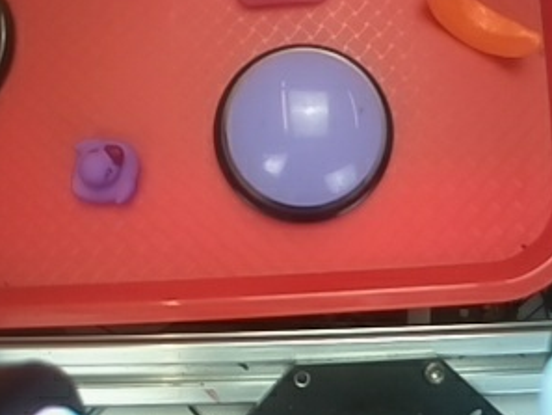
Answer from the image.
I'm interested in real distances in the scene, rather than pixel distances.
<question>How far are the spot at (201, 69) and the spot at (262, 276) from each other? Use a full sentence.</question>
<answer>A straight line from the spot at (201, 69) to the spot at (262, 276) would be 10.7 centimeters long.</answer>
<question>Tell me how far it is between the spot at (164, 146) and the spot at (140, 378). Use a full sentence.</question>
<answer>In the real scene, the spot at (164, 146) and the spot at (140, 378) are separated by 11.3 centimeters, point to point.</answer>
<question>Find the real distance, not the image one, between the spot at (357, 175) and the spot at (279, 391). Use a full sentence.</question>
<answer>Measured in 3D, the distance from the spot at (357, 175) to the spot at (279, 391) is 10.4 centimeters.</answer>
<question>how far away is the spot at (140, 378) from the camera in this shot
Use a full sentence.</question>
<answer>In this image, the depth of the spot at (140, 378) is roughly 30.1 centimeters.</answer>
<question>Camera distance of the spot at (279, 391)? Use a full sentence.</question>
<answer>From where the picture was taken, the spot at (279, 391) is about 27.9 centimeters away.</answer>
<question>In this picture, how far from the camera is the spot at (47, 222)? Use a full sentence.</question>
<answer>The photo places the spot at (47, 222) at a depth of 31.0 centimeters.</answer>
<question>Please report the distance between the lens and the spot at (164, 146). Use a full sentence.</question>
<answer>Relative to the camera, the spot at (164, 146) sits at a depth of 30.9 centimeters.</answer>
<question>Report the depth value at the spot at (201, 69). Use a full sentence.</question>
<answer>The spot at (201, 69) is at a depth of 30.9 centimeters.</answer>
